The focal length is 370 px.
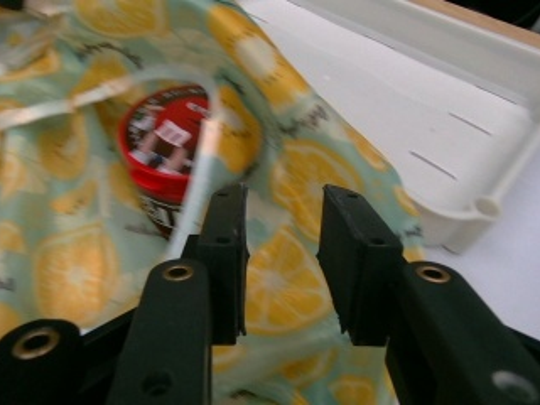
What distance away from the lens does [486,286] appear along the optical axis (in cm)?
20.9

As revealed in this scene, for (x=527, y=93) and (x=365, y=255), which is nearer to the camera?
(x=365, y=255)

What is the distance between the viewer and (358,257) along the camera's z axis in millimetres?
79

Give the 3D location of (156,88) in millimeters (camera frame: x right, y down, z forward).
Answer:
(-57, -57, 180)

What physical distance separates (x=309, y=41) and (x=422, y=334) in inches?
13.25

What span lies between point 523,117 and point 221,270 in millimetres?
320

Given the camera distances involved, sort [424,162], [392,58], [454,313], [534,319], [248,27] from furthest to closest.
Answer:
[392,58], [424,162], [534,319], [248,27], [454,313]

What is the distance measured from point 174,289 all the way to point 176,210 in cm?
9.4

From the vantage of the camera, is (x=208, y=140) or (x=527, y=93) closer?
(x=208, y=140)

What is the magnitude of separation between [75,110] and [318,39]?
0.807ft

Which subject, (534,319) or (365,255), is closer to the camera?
(365,255)

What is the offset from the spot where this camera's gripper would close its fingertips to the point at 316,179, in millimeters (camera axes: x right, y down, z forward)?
(14, -17, 30)

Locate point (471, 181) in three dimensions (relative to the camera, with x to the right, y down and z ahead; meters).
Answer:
(0.136, -0.014, 0.254)

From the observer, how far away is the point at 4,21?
210 mm

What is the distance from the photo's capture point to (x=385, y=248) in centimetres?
7.8

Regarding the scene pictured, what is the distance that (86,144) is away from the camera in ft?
0.615

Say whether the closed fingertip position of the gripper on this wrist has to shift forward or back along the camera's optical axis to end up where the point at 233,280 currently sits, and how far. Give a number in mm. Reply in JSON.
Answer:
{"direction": "back", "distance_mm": 36}

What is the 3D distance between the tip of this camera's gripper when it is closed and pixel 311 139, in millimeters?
41

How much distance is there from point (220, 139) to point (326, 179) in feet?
0.148

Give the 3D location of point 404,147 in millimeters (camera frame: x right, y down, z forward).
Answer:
(96, -40, 270)

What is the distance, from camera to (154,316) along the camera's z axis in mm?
59

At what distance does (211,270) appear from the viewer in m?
0.076

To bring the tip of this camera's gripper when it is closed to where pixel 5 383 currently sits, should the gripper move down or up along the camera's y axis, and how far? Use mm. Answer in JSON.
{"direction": "down", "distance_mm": 17}

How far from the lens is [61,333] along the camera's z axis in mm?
57

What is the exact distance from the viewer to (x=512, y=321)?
197 mm

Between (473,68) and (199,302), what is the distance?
13.84 inches

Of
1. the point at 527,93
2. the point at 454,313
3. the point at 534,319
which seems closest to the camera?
the point at 454,313
